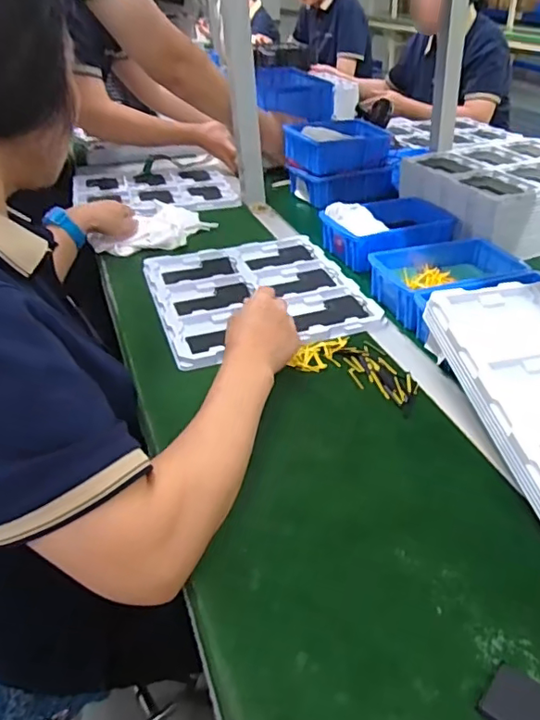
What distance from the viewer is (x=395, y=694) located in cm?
34.8

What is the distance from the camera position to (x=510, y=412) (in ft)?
1.587

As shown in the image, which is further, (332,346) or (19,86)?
(332,346)

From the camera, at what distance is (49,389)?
0.383 metres

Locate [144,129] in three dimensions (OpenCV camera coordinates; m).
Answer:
(-0.268, -0.511, 1.328)

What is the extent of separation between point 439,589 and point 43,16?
528mm

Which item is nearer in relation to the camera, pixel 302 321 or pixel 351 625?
pixel 351 625

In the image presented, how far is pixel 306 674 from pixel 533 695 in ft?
0.502

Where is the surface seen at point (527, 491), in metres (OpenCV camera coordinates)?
(0.226, 0.115, 0.445)

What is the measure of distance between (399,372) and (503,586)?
29.2cm

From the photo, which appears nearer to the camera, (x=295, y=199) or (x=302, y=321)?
(x=302, y=321)

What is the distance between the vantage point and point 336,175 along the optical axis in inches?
44.27

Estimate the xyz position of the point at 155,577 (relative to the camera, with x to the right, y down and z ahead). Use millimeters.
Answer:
(-78, 155, 396)

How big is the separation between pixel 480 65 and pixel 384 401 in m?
1.549

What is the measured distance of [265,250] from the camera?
0.955m

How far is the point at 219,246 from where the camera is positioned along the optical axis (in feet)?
3.207

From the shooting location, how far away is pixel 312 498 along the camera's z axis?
49.7 cm

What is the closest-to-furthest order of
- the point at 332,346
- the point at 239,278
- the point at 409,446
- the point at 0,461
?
the point at 0,461, the point at 409,446, the point at 332,346, the point at 239,278

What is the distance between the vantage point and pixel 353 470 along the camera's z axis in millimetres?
524

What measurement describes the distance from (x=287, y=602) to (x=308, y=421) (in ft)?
0.705

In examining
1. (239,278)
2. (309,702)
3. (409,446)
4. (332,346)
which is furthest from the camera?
(239,278)

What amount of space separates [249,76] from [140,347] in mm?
582

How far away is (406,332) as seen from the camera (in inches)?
28.43
